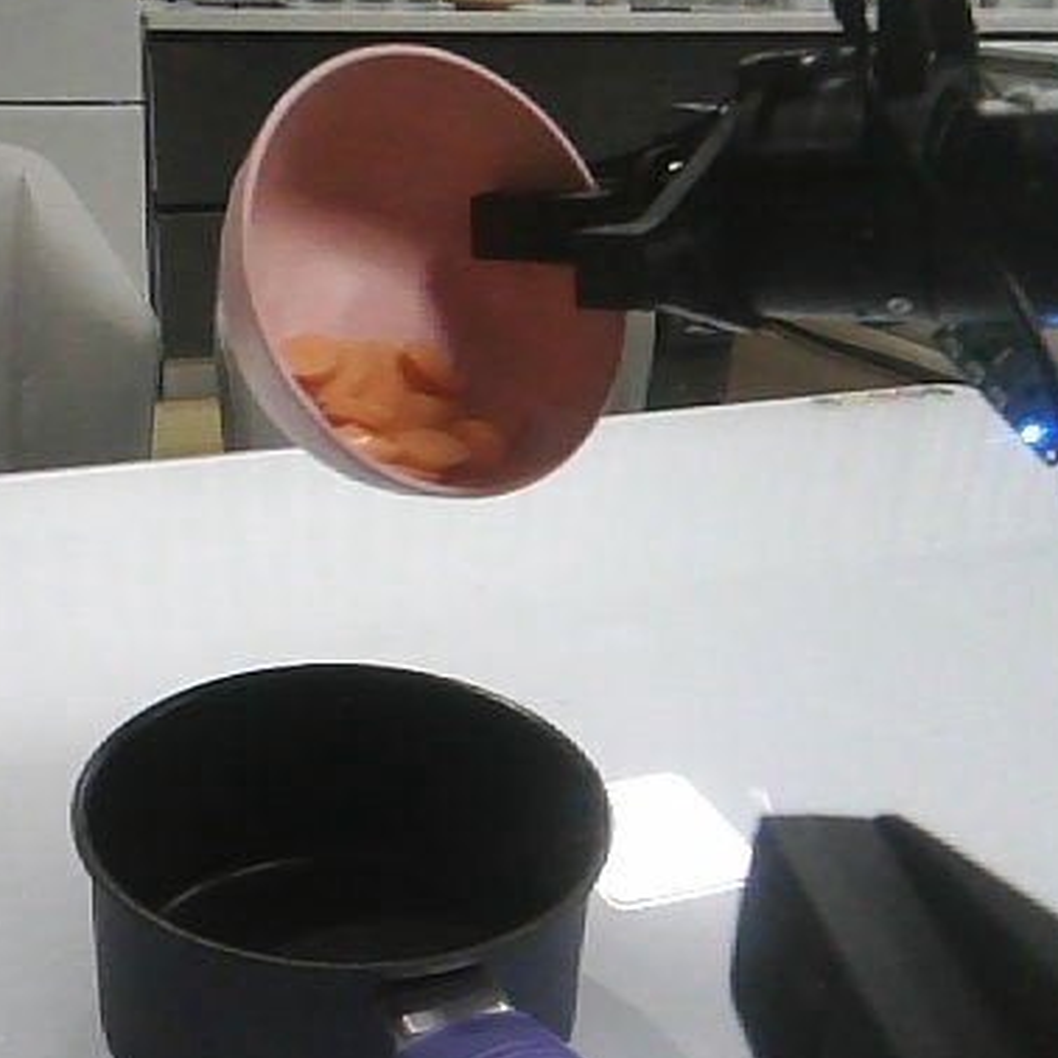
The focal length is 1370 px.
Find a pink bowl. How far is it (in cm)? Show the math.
Pixel: (365, 169)
Edge pixels: (421, 48), (421, 491)
Apparent span = 491 - 48 = 443 px
Real span ≈ 12.9 cm
Depth = focal length · real span / apparent span = 1370 · 12.9 / 443 = 39.9 cm
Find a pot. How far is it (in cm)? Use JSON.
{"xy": [345, 855], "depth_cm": 53.0}
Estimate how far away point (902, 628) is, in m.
0.76
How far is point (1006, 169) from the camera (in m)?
0.34
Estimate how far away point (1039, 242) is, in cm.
33.7
